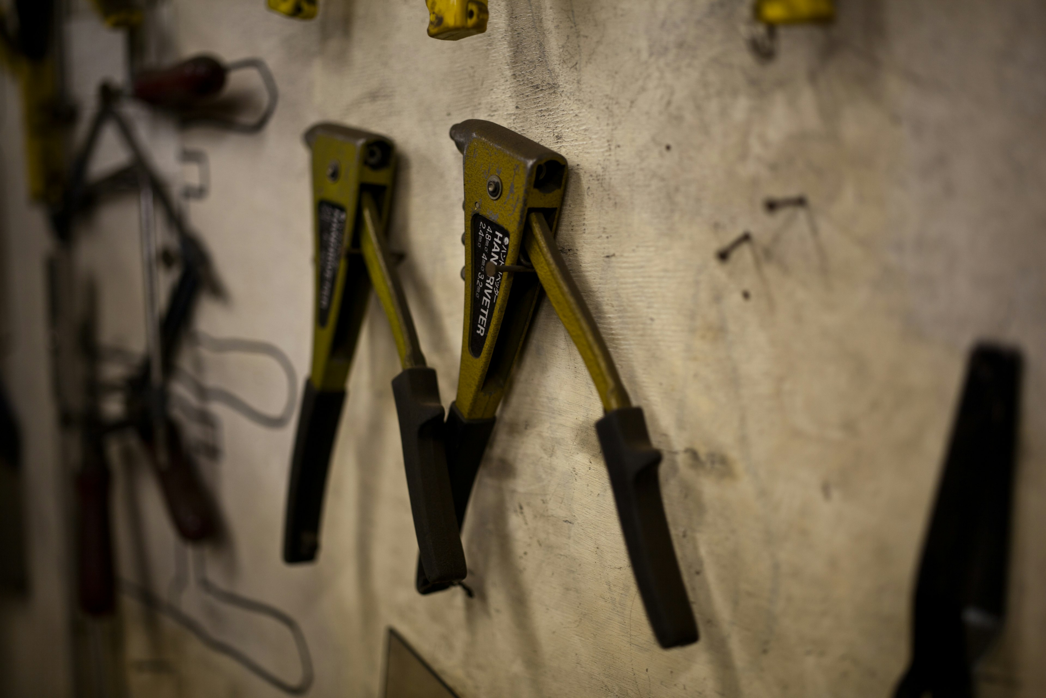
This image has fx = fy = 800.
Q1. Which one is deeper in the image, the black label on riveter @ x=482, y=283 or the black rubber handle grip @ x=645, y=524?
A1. black label on riveter

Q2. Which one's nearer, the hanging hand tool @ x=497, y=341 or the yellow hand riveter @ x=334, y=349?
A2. hanging hand tool

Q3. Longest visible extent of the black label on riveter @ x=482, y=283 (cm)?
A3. 6.6

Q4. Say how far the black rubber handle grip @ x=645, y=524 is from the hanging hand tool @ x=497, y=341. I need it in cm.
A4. 11.9

